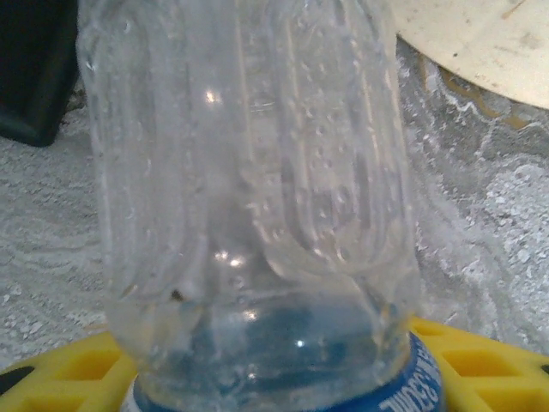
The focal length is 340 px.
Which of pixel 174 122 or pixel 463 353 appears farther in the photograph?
pixel 174 122

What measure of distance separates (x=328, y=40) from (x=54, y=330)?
124 millimetres

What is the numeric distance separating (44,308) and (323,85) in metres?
0.110

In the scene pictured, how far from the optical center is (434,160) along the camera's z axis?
0.109m

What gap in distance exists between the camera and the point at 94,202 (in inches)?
4.07

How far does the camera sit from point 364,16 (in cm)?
11.2

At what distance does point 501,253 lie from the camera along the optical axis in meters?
0.106

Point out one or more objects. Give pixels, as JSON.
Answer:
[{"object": "bottle", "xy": [257, 215]}]

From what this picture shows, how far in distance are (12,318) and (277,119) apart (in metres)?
0.099

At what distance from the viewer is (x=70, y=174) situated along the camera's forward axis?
10.4 cm

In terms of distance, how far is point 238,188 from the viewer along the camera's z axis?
0.100 meters

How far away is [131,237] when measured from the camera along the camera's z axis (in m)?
0.101

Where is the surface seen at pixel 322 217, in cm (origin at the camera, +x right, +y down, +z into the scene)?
(1.3, 0.3, 10.2)

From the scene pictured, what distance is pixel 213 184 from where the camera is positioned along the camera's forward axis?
0.326 feet

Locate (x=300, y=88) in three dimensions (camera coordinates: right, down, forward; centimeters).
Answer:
(0.7, -3.7, 10.7)

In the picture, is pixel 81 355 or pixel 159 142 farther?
pixel 159 142

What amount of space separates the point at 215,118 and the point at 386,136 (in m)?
0.055
